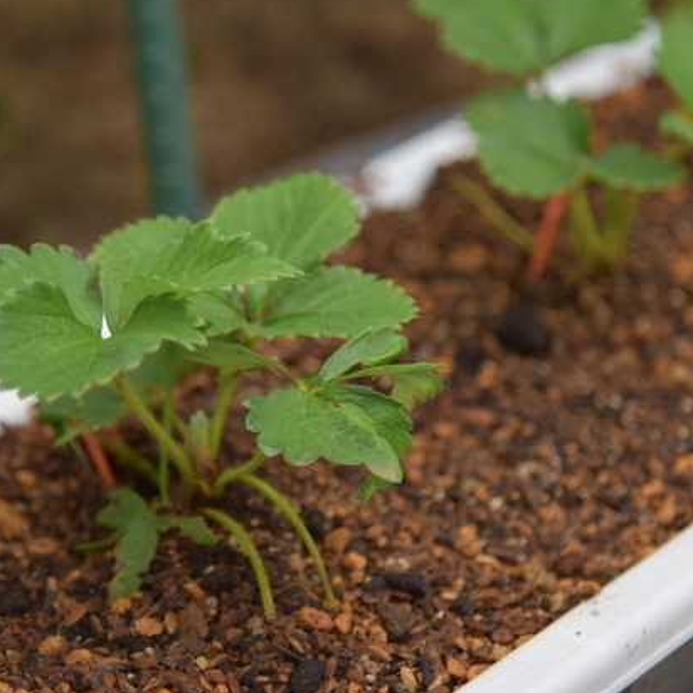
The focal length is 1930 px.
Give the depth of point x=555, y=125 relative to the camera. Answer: In this image, the depth of point x=555, y=125 is roughly 74.3 centimetres.
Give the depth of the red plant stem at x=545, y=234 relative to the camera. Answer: In this image, the depth of the red plant stem at x=545, y=234 is roughly 79.1 centimetres.
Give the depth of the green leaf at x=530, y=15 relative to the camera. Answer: In this image, the depth of the green leaf at x=530, y=15 is roughly 78.1 centimetres.
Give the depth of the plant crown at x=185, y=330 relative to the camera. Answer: In this image, the depth of the plant crown at x=185, y=330 is roughly 57.4 centimetres.
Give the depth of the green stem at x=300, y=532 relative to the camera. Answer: In this image, the depth of the green stem at x=300, y=532 is roughly 64.1 centimetres.
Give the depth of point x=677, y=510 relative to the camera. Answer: In this image, the depth of point x=677, y=510 is roughly 69.0 centimetres.
